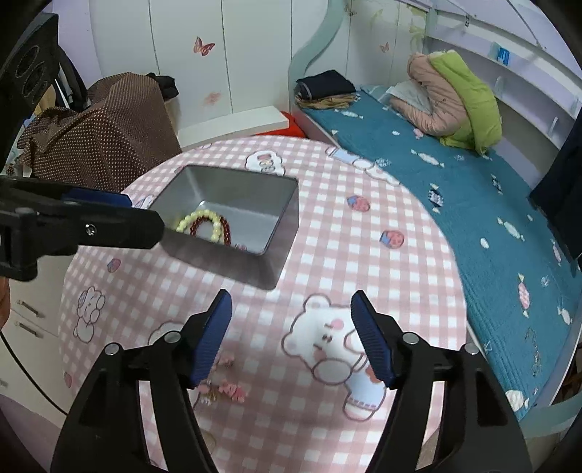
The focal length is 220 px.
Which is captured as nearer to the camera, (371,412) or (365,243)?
(371,412)

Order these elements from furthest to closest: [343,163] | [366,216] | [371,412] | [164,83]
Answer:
[164,83]
[343,163]
[366,216]
[371,412]

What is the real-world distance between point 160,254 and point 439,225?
29.07 inches

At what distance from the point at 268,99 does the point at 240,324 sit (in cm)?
142.8

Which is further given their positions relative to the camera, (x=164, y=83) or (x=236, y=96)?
(x=236, y=96)

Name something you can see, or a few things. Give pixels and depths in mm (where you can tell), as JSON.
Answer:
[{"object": "tin", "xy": [226, 262], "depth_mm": 195}, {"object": "brown dotted cloth", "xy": [106, 134]}]

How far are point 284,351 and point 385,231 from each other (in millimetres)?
177

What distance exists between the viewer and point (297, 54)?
3.370 ft

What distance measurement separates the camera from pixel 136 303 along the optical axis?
0.682 feet

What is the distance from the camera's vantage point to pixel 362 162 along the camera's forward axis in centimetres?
33.7

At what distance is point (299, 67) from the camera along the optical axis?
1102mm

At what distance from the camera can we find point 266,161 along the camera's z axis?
34.7cm

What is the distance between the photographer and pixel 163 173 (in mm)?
352

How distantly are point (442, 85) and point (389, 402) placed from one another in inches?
52.70

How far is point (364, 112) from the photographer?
110.4 centimetres

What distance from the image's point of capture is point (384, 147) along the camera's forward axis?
87.7 cm

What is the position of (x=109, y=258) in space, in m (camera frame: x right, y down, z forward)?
(-0.259, 0.030, 0.245)

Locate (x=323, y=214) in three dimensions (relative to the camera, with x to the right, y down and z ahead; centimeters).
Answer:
(4.2, -2.7, 27.4)
